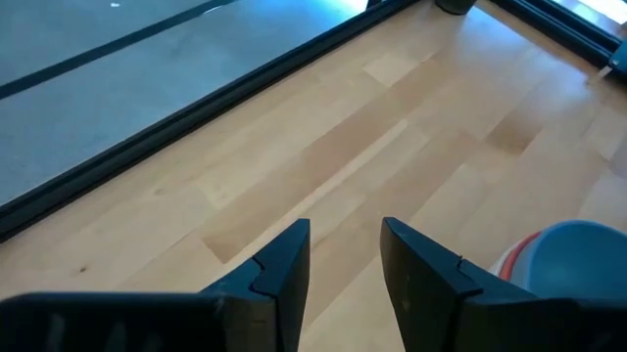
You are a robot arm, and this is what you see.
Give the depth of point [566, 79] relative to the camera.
About 50.9 cm.
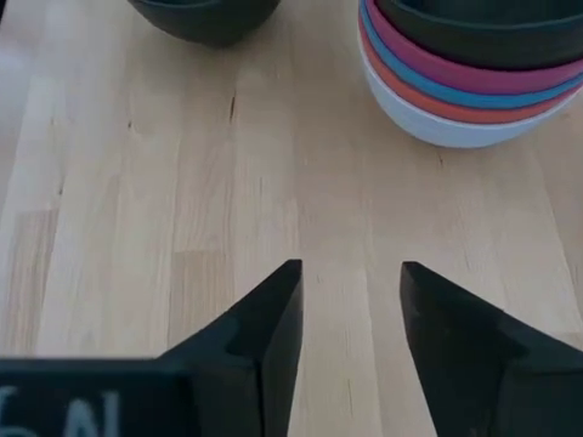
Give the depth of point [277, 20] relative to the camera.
About 36.3 cm.
